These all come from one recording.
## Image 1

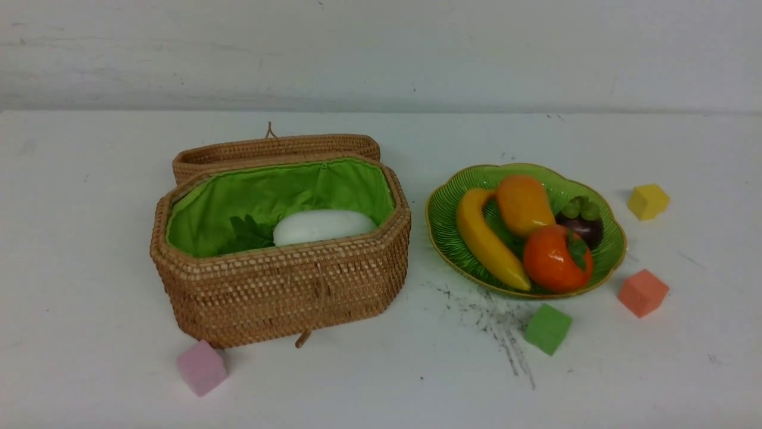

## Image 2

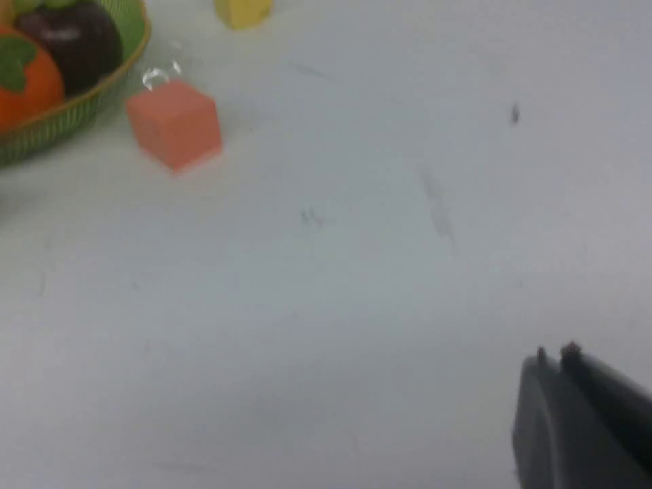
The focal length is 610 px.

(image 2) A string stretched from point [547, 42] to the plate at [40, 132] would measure 34.2 cm.
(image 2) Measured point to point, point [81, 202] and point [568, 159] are 26.6 cm apart.
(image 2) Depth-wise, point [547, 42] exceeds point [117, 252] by 14.8 cm.
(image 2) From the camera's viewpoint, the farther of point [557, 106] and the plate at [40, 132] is point [557, 106].
